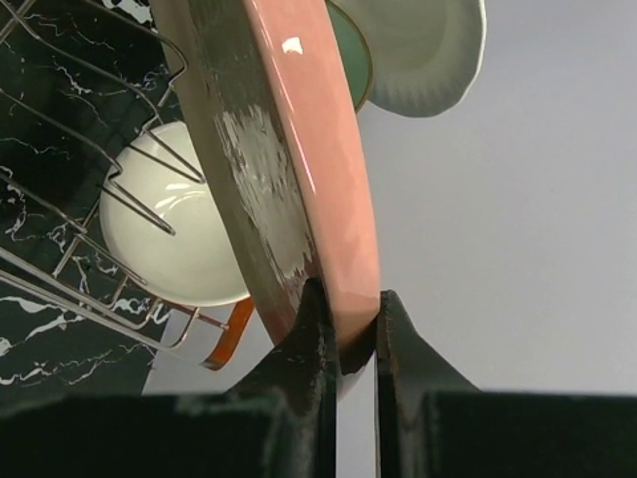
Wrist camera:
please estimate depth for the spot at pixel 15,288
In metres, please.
Approx. 0.319 metres

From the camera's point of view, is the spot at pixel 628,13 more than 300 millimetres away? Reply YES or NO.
YES

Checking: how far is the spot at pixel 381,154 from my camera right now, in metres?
Approx. 0.467 metres

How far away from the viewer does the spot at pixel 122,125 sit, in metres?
Approx. 0.353 metres

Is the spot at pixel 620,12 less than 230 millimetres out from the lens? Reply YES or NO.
NO

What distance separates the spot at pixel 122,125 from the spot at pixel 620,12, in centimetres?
Approx. 41.6 centimetres

